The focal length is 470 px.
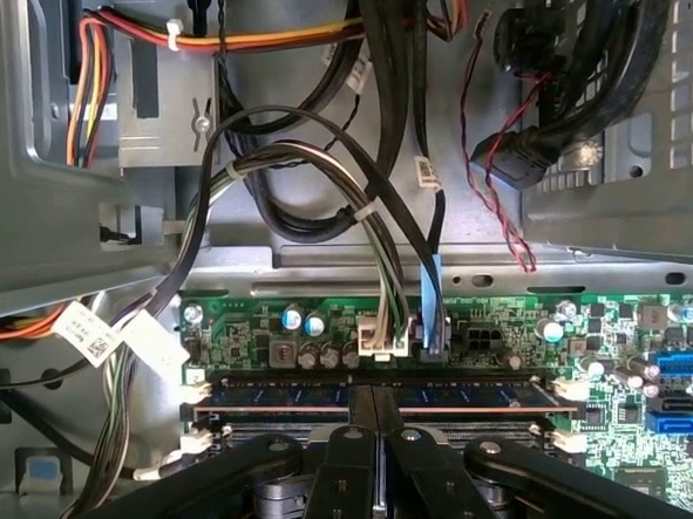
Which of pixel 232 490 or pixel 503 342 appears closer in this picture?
pixel 232 490

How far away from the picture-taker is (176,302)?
0.198m

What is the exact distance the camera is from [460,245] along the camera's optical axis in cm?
20.5

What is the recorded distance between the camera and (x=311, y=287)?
201 mm

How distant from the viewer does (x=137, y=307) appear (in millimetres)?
173

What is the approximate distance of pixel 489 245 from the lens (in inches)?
8.08

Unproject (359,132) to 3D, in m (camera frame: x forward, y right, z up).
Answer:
(0.199, 0.006, 0.054)

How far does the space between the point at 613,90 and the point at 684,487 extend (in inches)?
7.13

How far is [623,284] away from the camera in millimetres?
202

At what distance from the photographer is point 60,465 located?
0.692 feet

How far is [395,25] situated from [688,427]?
0.636 feet

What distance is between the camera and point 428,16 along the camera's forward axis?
0.607ft

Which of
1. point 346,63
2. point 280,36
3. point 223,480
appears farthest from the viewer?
point 346,63

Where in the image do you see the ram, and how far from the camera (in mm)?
(282, 396), 189 mm

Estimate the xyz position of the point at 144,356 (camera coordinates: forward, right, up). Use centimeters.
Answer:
(16.8, -7.4, -3.6)

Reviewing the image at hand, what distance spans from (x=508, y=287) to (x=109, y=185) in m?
0.160

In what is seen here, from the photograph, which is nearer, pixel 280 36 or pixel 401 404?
pixel 280 36

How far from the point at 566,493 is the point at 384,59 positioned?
0.395 ft
